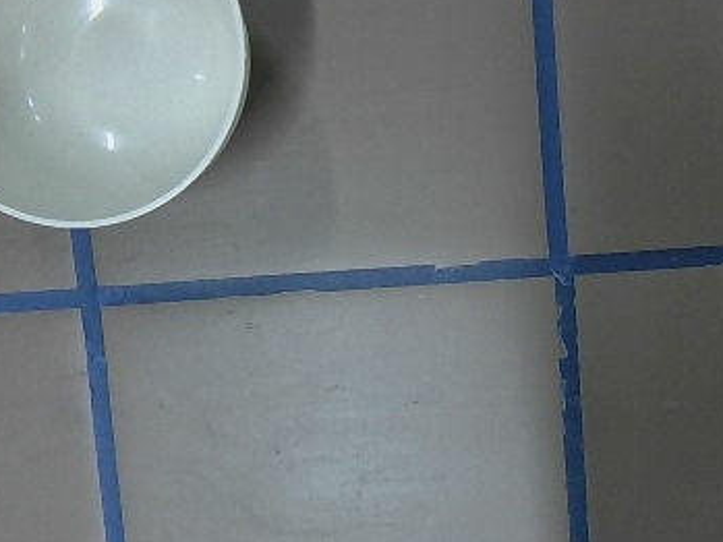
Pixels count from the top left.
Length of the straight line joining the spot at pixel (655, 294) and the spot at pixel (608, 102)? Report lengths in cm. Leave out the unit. 9.8
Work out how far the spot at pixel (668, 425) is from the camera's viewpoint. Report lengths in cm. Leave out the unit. 46.8
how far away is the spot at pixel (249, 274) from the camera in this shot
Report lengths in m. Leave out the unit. 0.493
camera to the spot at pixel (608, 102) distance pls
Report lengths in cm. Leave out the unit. 45.6
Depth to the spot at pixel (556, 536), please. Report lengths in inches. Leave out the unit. 19.0
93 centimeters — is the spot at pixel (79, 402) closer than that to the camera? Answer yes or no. Yes.
